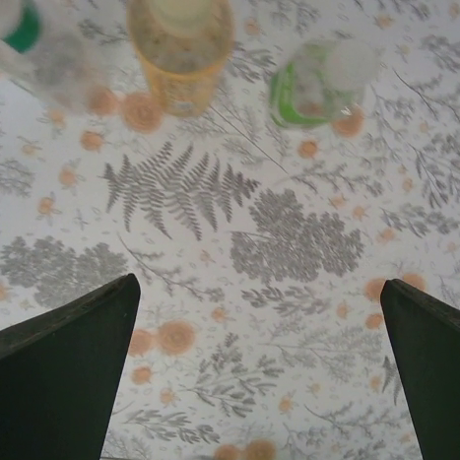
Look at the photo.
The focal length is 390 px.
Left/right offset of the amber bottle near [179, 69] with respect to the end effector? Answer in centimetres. 5 centimetres left.
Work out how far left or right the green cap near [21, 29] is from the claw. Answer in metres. 0.13 metres left.
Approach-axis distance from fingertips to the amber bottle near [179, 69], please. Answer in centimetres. Around 14 centimetres.
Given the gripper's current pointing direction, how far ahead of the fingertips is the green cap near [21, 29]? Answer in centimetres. Around 14 centimetres.
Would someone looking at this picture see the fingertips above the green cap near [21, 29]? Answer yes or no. No.
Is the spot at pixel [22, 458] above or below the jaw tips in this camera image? Below.
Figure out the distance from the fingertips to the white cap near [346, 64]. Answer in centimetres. Around 19 centimetres.
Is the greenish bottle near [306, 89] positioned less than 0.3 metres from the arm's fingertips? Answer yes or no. Yes.
